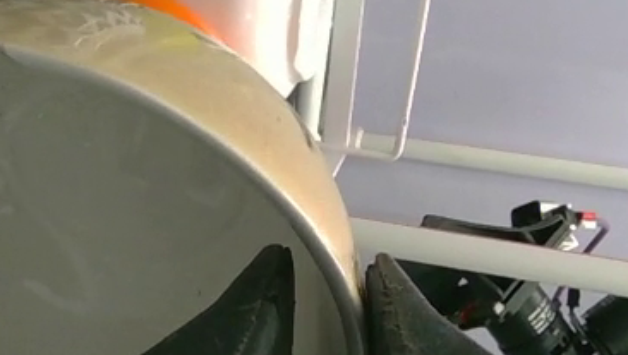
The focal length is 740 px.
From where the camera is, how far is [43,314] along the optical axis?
17.7cm

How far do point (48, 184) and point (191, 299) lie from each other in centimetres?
4.1

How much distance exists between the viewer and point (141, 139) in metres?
0.158

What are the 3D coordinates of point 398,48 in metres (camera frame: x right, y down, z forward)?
(0.111, -0.168, 0.965)

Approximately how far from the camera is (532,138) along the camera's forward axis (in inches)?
36.11

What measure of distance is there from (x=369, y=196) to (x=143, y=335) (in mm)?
770

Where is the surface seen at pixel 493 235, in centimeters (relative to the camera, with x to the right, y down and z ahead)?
(13.9, 4.5, 57.1)

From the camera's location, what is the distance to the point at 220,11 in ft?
0.932

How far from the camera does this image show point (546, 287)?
0.605 metres

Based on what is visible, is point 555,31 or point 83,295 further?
point 555,31

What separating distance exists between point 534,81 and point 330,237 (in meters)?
0.862

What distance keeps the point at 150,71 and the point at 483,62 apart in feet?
2.851

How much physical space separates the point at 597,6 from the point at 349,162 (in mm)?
373

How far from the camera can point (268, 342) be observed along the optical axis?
3.94 inches

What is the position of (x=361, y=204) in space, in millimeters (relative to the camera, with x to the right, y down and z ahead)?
(60, 34, 941)

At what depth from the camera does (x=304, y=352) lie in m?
0.146

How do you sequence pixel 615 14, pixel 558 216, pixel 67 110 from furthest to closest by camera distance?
pixel 615 14
pixel 558 216
pixel 67 110

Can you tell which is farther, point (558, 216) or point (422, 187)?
point (422, 187)

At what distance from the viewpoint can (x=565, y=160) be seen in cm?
88.6

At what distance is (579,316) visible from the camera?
617mm

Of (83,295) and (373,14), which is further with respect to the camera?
(373,14)

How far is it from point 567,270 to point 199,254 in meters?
0.396

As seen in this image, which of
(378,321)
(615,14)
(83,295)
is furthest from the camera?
(615,14)
